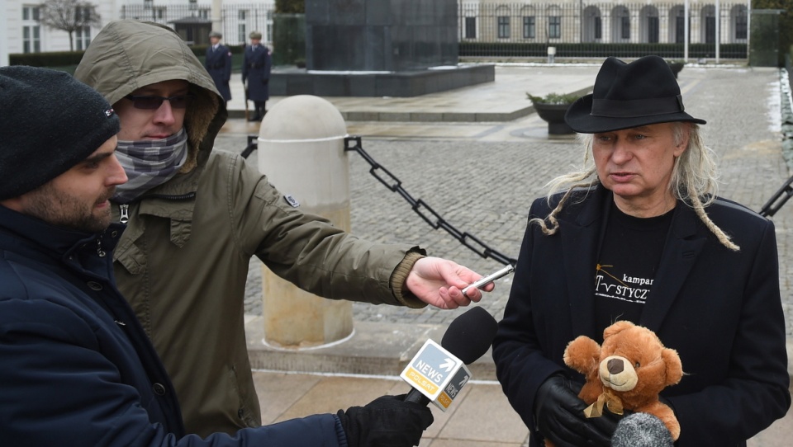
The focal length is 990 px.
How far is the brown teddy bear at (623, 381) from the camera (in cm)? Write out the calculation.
Endpoints: (568, 343), (678, 438)
True size ≈ 35.4 cm
Size in the image = √((678 − 568)² + (438 − 343)²) = 145 px
Depth = focal length × true size ÷ size in the image = 990 × 35.4 ÷ 145 = 241.7 cm
